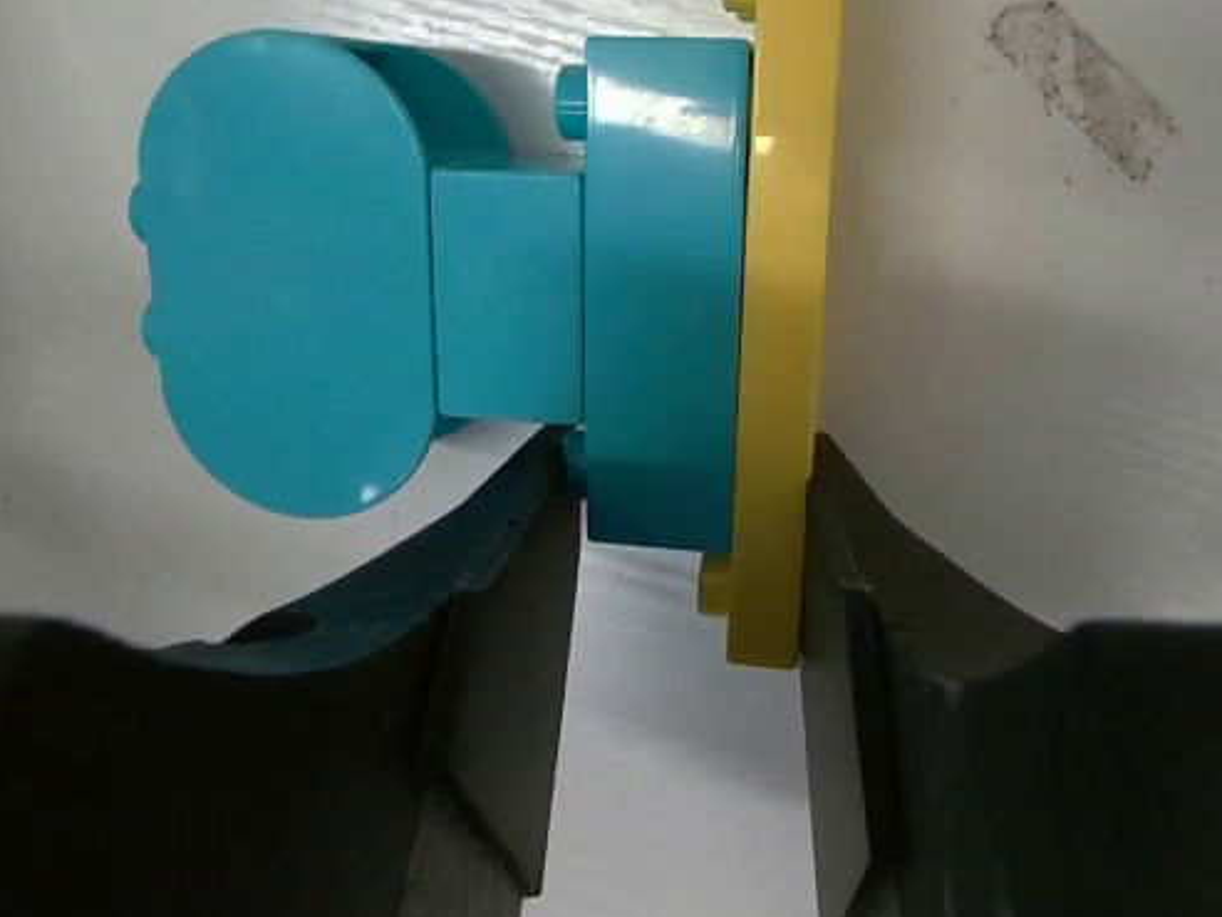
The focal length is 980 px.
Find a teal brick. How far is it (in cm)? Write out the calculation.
Position in the image: (658, 311)
Opposite edges: (638, 543), (656, 38)
Span in pixels = √((656 - 638)² + (543 - 38)²) = 505 px
Actual span ≈ 6.2 cm
Depth = focal length · actual span / span in pixels = 980 · 6.2 / 505 = 12.0 cm
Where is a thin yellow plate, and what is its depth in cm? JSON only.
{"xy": [786, 261], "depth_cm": 11.4}
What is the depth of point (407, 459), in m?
0.126
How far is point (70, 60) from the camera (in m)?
0.155
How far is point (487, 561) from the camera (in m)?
0.092
